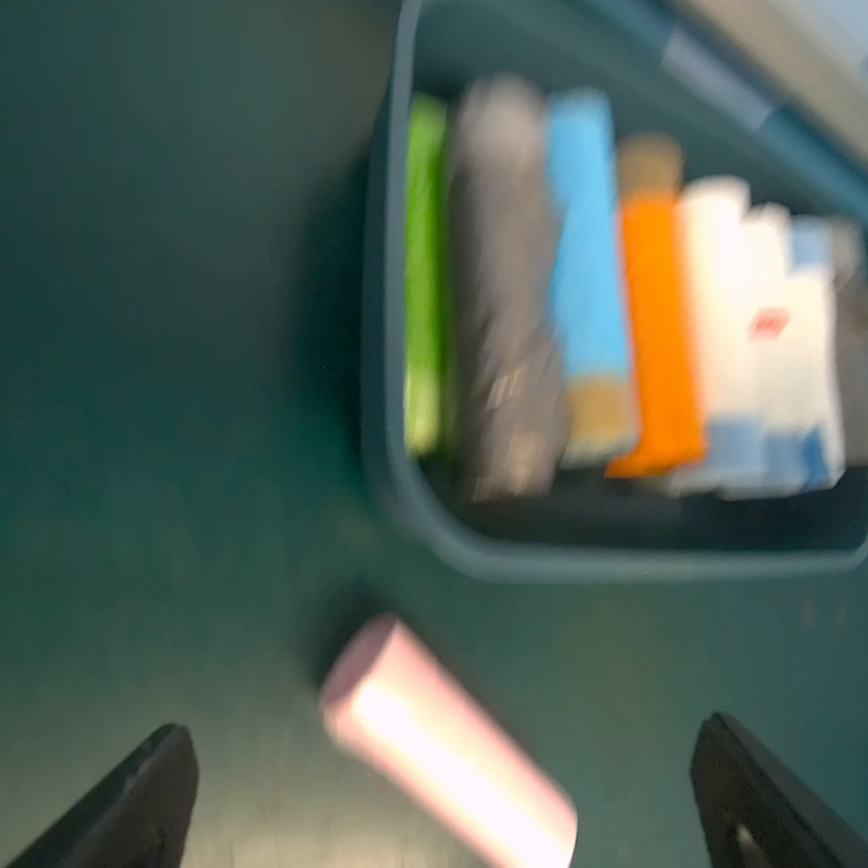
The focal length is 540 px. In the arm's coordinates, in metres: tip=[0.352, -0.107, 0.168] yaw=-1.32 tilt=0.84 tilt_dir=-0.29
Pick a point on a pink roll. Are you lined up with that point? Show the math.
Pink roll: at (403, 719)
Going straight down, the gripper lands at: (257, 630)
Error right in the image ≈ 0.051 m
Error up in the image ≈ -0.031 m
Image right, in the arm's axes = (cos(yaw), sin(yaw)) = (cos(-1.32), sin(-1.32)) = (0.248, -0.969)
Image up, in the arm's axes = (-sin(yaw), cos(yaw)) = (0.969, 0.248)
Move = error right × image right + error up × image up = 0.051 × (0.248, -0.969) + (-0.031) × (0.969, 0.248) = (-0.017, -0.057) m
Target = tip + move = (0.352, -0.107) + (-0.017, -0.057) = (0.335, -0.164) m
Distance to move = √((-0.017)² + (-0.057)²) = 0.059 m
Lined up (within 0.02 m)? 0.059 ≥ 0.02, so no
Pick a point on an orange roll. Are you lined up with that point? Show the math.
Orange roll: at (650, 160)
Going straight down, the gripper lands at: (257, 630)
Error right in the image ≈ 0.152 m
Error up in the image ≈ 0.202 m
Image right, in the arm's axes = (cos(yaw), sin(yaw)) = (cos(-1.32), sin(-1.32)) = (0.248, -0.969)
Image up, in the arm's axes = (-sin(yaw), cos(yaw)) = (0.969, 0.248)
Move = error right × image right + error up × image up = 0.152 × (0.248, -0.969) + 0.202 × (0.969, 0.248) = (0.233, -0.097) m
Target = tip + move = (0.352, -0.107) + (0.233, -0.097) = (0.585, -0.204) m
Distance to move = √(0.233² + (-0.097)²) = 0.252 m
Lined up (within 0.02 m)? 0.252 ≥ 0.02, so no
